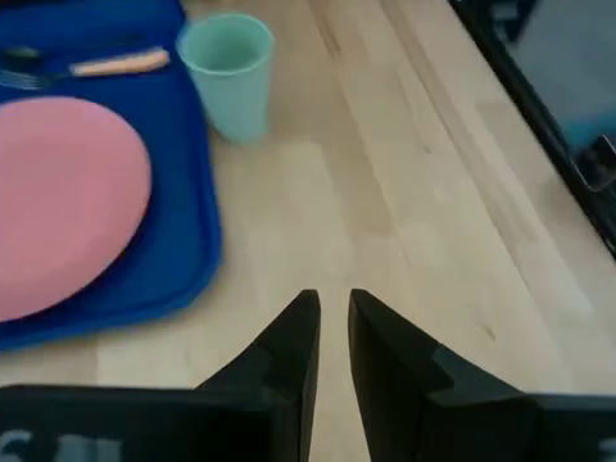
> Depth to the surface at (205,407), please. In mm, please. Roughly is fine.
34 millimetres
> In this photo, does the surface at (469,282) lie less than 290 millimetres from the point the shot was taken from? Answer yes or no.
no
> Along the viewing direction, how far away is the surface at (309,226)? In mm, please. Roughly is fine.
413 millimetres
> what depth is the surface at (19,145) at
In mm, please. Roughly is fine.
442 millimetres
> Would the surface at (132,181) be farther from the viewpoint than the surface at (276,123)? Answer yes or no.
no
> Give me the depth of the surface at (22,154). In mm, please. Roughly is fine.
438 millimetres
